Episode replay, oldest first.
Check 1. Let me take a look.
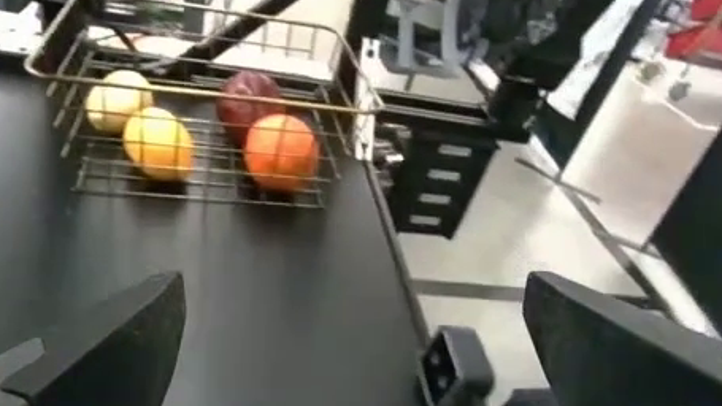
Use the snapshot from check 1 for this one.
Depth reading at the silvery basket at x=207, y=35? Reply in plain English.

That's 0.61 meters.

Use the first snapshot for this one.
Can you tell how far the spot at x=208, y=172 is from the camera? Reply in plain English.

Somewhere near 0.52 meters.

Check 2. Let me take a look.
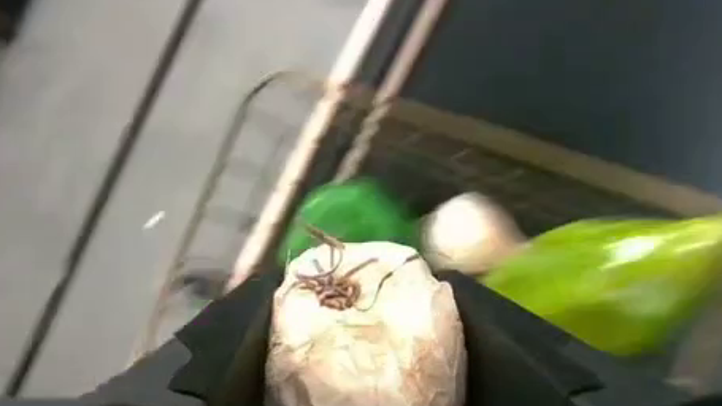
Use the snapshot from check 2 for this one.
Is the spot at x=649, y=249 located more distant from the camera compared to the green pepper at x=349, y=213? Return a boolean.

false

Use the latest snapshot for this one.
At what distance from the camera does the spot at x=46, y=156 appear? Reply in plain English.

Estimated at 1.95 meters.

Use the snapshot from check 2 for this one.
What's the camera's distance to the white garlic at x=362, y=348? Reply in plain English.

It's 0.08 meters away.

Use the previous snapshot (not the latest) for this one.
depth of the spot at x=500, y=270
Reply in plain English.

2.07 meters or so.

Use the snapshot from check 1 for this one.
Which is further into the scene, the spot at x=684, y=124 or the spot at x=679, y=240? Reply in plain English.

The spot at x=684, y=124, it's more distant.

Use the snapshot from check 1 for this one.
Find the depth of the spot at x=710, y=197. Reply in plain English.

I'd estimate 2.21 meters.

